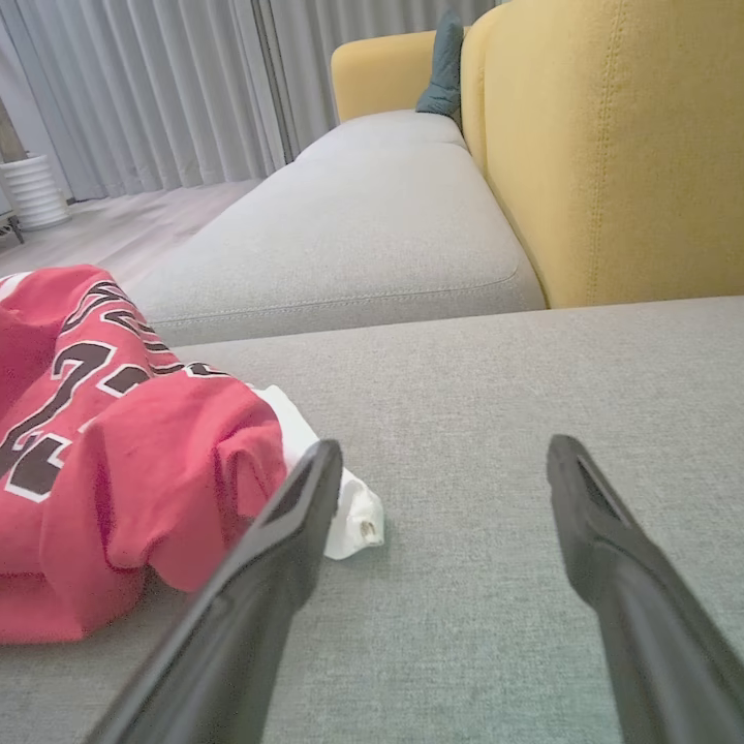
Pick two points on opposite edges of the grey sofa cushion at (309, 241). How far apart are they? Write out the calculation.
Physical size ≈ 49.0 cm
Edges: (170, 255), (506, 222)
Size in the image = sqrt((506 - 170)^2 + (255 - 222)^2) = 338 px
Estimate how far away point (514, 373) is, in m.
0.32
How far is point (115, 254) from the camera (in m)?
2.19
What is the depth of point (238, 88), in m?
3.16
